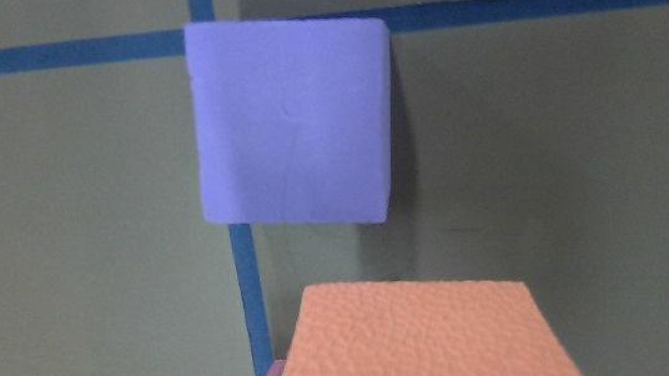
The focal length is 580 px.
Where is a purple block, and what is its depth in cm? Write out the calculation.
Pixel: (291, 95)
Endpoints: (286, 22), (288, 222)
Size in pixels = √((288 − 286)² + (222 − 22)²) = 200 px
Physical size ≈ 5.9 cm
Depth = focal length × physical size / size in pixels = 580 × 5.9 / 200 = 17.1 cm
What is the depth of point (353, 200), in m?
0.180
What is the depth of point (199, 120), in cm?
17.7
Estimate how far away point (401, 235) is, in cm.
24.8
